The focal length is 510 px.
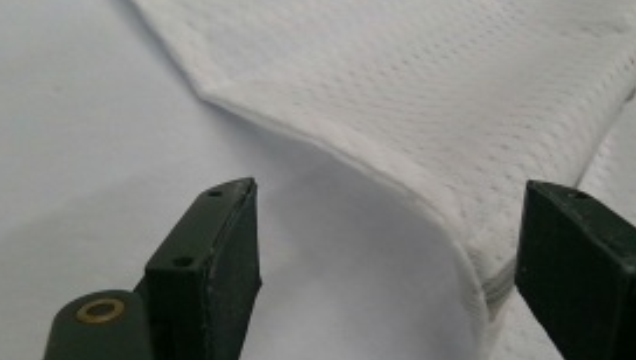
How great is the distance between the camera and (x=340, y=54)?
19.1cm

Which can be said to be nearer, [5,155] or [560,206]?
[560,206]

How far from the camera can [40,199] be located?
134mm

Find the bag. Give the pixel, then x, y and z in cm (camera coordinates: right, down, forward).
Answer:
[452, 80], at (5.3, -3.9, 19.9)

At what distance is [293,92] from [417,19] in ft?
0.249

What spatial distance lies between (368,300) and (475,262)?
0.041 meters

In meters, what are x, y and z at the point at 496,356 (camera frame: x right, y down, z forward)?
(0.053, 0.052, 0.145)

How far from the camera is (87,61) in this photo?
0.516ft

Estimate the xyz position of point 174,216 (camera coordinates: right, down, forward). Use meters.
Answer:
(-0.040, 0.010, 0.143)

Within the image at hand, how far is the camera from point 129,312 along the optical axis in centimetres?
6.8

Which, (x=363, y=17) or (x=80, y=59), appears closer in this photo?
(x=80, y=59)

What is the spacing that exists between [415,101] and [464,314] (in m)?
0.078

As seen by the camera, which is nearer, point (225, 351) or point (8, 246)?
point (225, 351)

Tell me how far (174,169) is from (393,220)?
0.230 feet

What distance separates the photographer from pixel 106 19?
166 mm

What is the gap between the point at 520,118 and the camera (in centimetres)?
17.5

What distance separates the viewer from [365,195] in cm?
16.6

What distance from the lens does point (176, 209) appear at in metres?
0.144
